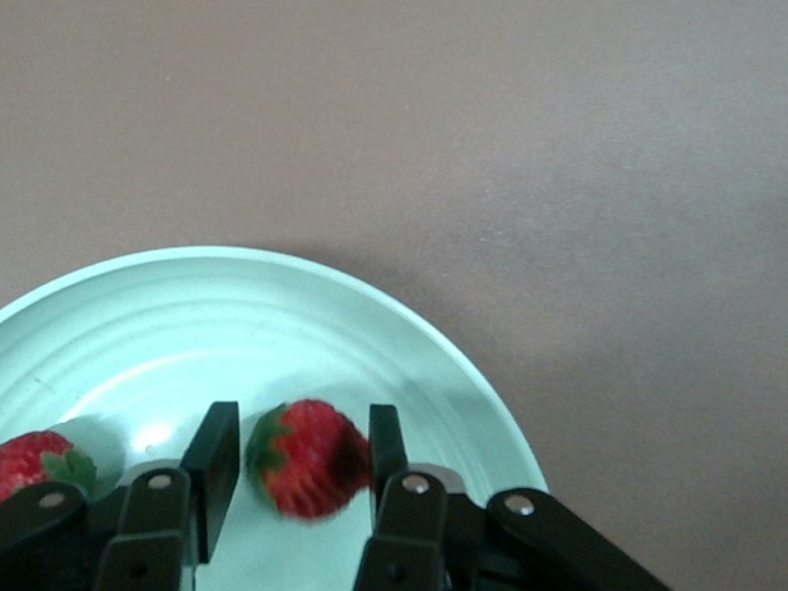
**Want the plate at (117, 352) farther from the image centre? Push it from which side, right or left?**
Right

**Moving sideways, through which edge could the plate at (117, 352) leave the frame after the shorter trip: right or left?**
Left

